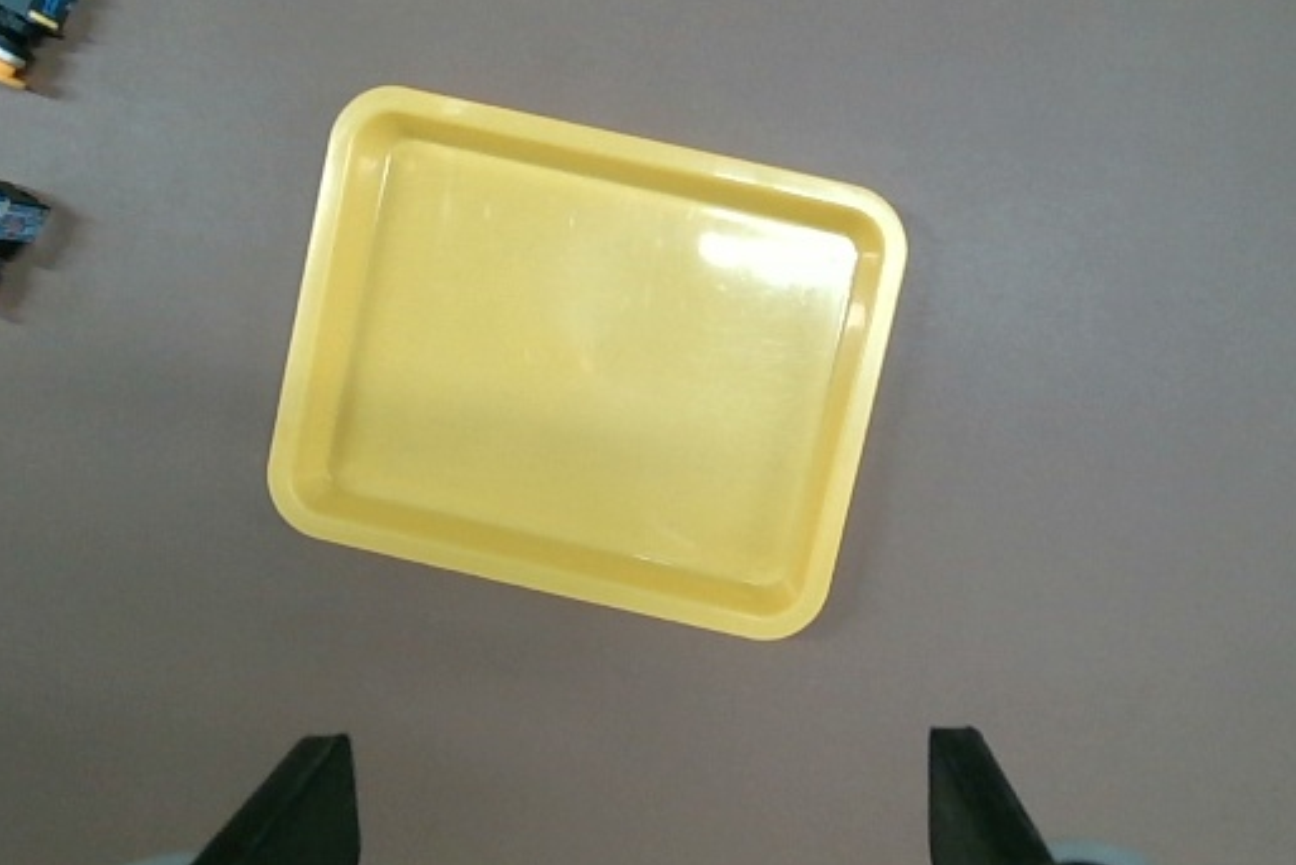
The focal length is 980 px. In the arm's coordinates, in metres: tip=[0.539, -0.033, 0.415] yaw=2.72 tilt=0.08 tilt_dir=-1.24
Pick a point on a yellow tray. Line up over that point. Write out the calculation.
Yellow tray: pixel (586, 356)
Spot straight below the gripper: (723, 454)
Error right in the picture: about -0.080 m
Error up in the picture: about 0.058 m
Picture right, in the arm's axes = (cos(yaw), sin(yaw)) = (cos(2.72), sin(2.72)) = (-0.912, 0.409)
Picture up, in the arm's axes = (-sin(yaw), cos(yaw)) = (-0.409, -0.912)
Move = error right * picture right + error up * picture up = -0.080 * (-0.912, 0.409) + 0.058 * (-0.409, -0.912) = (0.049, -0.086) m
New position = tip + move = (0.539, -0.033) + (0.049, -0.086) = (0.588, -0.119) m
Distance to move = sqrt(0.049^2 + (-0.086)^2) = 0.099 m
Lined up to begin with (within 0.02 m)? 0.099 >= 0.02, so no
